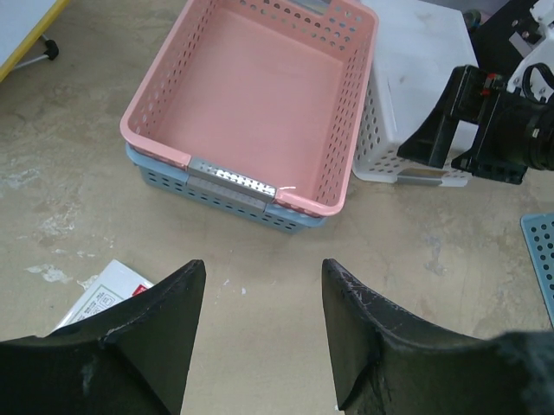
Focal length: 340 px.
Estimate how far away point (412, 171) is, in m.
0.481
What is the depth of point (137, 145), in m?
0.280
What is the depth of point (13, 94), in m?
0.379
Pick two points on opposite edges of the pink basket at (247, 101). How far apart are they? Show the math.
Physical size ≈ 21.6 cm
Opposite edges: (149, 70), (361, 114)
Size in the image = √((361 − 149)² + (114 − 70)²) = 217 px
